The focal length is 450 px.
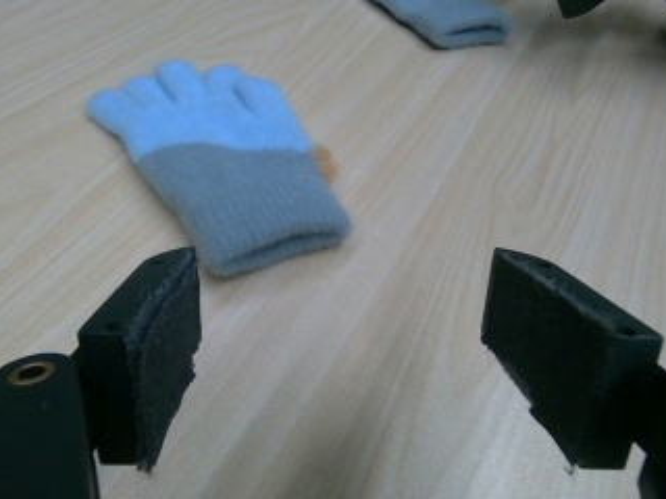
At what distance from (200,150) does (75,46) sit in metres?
0.13

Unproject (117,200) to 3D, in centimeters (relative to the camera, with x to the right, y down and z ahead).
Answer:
(-8.5, -1.9, 17.3)

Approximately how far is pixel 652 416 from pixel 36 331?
0.511 ft

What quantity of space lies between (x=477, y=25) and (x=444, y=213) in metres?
0.15

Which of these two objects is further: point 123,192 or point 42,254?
point 123,192

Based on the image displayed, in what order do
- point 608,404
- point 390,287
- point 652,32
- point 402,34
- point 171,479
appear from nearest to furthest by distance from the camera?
point 608,404 < point 171,479 < point 390,287 < point 402,34 < point 652,32

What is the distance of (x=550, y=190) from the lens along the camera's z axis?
209 millimetres

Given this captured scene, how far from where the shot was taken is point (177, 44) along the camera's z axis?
249 millimetres

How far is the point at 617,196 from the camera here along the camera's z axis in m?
0.21

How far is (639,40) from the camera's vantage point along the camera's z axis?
1.046 ft

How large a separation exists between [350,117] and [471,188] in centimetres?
6.8

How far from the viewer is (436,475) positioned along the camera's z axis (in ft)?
0.42

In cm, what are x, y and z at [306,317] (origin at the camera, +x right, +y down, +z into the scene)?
(-0.9, 2.3, 15.2)

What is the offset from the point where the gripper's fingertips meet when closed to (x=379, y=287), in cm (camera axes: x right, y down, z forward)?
(1.4, 0.7, 5.1)

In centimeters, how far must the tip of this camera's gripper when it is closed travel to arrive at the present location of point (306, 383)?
4.4

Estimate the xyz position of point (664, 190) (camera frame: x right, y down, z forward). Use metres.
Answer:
(0.154, -0.028, 0.219)

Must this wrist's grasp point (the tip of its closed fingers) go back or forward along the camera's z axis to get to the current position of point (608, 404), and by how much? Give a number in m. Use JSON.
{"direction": "back", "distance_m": 0.041}

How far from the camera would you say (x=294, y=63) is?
25.0 cm

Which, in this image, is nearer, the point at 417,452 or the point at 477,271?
the point at 417,452

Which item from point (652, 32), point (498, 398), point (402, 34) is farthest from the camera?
point (652, 32)

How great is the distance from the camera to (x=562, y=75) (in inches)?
10.85

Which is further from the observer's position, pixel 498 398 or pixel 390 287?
pixel 390 287

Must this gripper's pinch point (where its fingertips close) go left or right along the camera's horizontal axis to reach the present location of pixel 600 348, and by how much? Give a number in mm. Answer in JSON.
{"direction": "right", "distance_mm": 38}

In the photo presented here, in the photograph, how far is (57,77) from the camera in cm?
21.7

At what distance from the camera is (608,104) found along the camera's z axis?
261mm

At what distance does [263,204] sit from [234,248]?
0.071 feet

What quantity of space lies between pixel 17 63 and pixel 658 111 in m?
0.35
